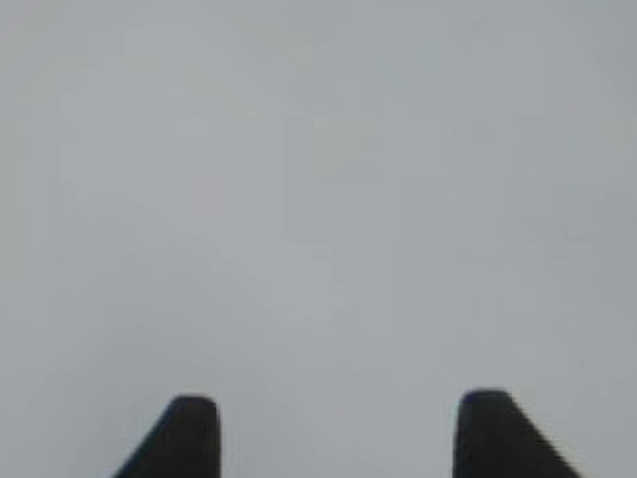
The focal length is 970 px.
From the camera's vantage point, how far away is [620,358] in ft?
1.36

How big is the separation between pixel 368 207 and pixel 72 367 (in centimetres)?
16.1

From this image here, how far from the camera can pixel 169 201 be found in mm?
507

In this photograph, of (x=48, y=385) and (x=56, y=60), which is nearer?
(x=48, y=385)

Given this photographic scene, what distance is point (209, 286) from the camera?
46.5 centimetres

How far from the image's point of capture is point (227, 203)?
50.1cm

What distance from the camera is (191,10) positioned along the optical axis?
62.5cm

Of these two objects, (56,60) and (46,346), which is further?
(56,60)

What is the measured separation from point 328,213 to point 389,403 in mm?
115

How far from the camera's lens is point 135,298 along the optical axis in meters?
0.47

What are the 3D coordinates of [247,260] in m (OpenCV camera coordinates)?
(-0.035, 0.010, 0.473)

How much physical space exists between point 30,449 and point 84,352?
0.05m

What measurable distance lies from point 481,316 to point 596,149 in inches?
4.89

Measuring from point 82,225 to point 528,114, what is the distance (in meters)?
0.24

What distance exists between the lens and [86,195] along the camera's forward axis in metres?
0.52

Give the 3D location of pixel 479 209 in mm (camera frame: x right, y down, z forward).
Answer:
(79, -15, 481)

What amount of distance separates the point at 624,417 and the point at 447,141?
0.18 metres

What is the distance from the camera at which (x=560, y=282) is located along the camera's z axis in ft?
1.46

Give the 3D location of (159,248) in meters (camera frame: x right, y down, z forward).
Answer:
(-0.079, 0.005, 0.485)

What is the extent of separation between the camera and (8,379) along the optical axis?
0.44 m
